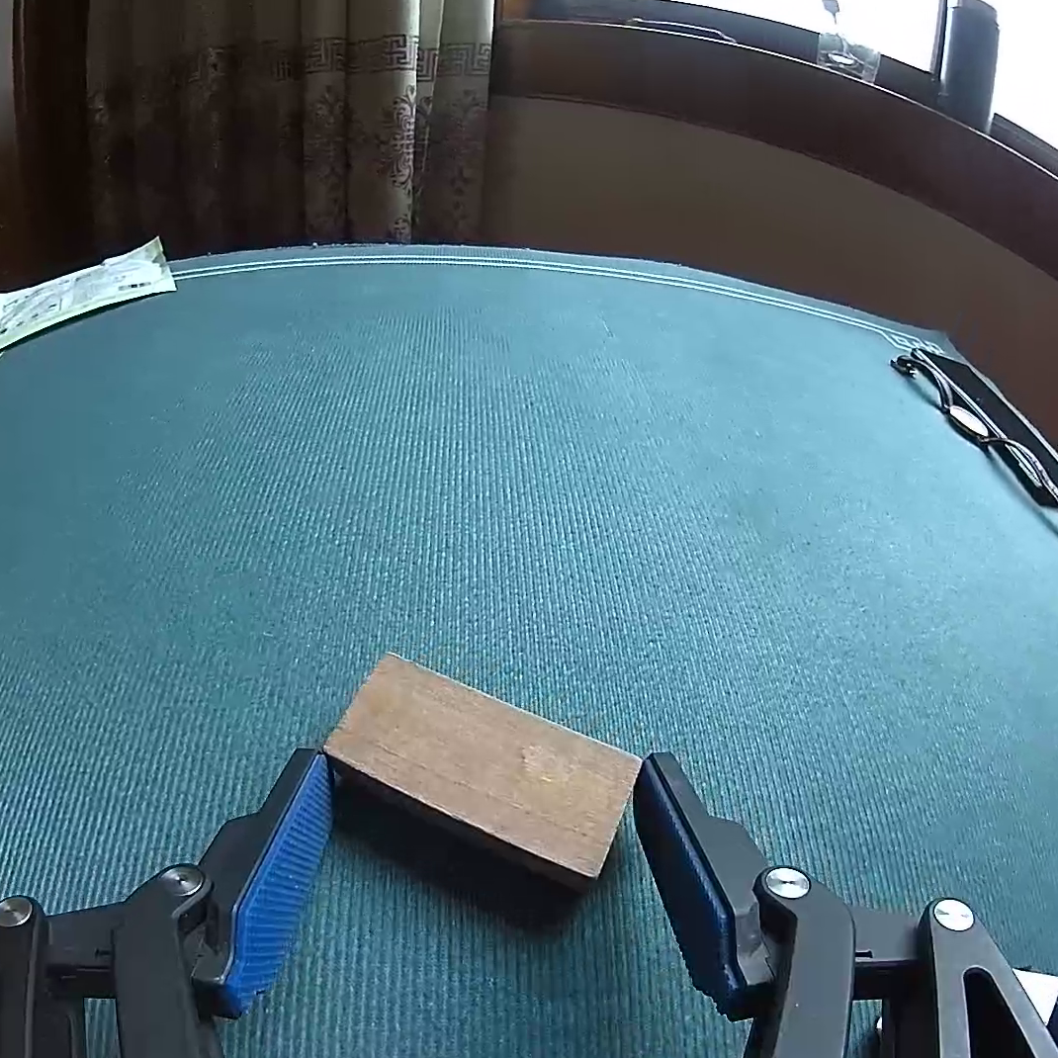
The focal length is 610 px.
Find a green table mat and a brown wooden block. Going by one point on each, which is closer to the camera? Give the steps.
Green table mat: pixel (481, 485), depth: about 19.7 cm
Brown wooden block: pixel (488, 769), depth: about 11.3 cm
Comparison: 11.3 < 19.7
Closer: brown wooden block
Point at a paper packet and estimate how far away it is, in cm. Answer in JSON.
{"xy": [74, 295], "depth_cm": 29.5}
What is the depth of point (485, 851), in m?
0.12
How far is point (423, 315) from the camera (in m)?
0.28
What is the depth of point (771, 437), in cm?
23.7
